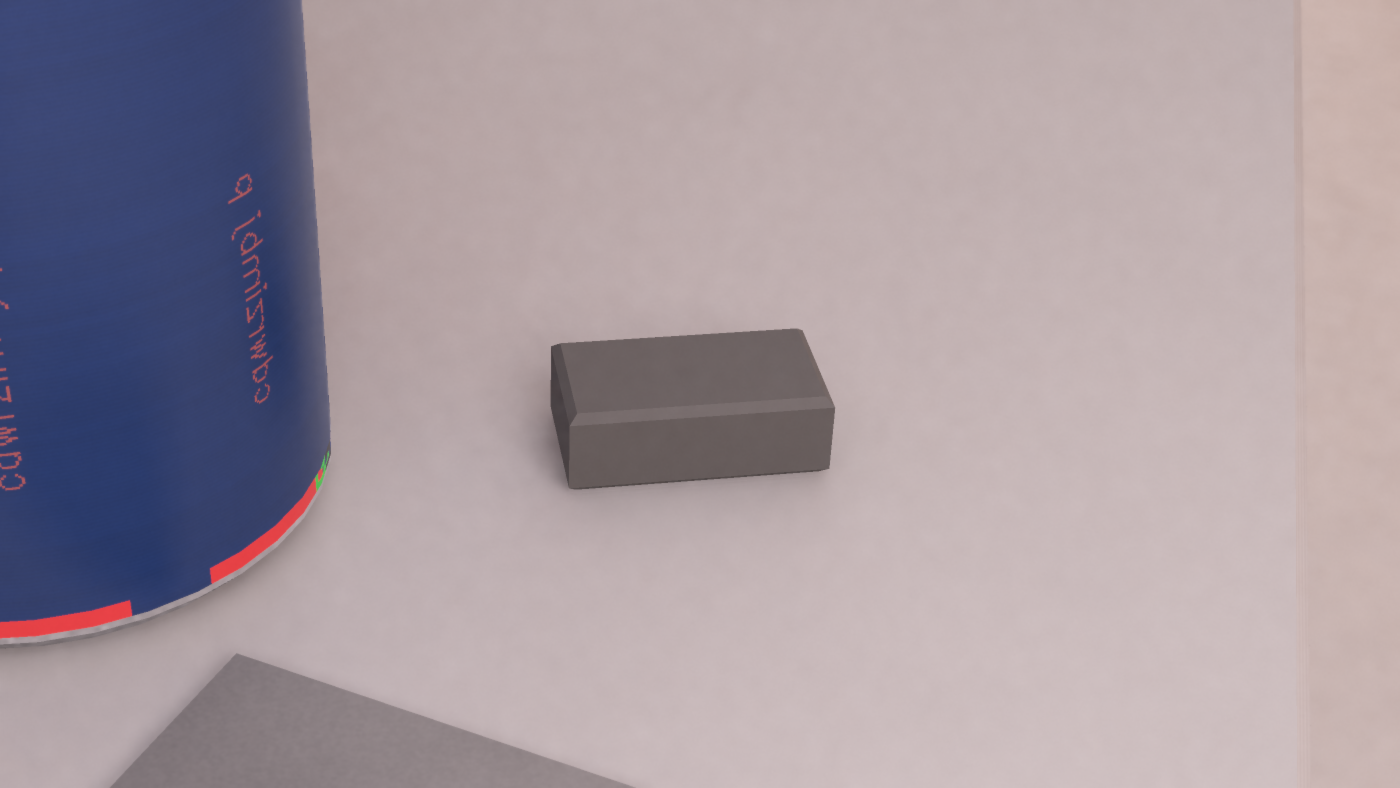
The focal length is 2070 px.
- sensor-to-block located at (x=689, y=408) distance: 0.274 meters
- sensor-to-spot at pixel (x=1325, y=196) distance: 1.698 meters
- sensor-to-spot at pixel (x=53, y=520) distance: 0.234 meters
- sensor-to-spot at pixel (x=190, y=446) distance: 0.239 meters
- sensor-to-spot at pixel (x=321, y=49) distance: 0.390 meters
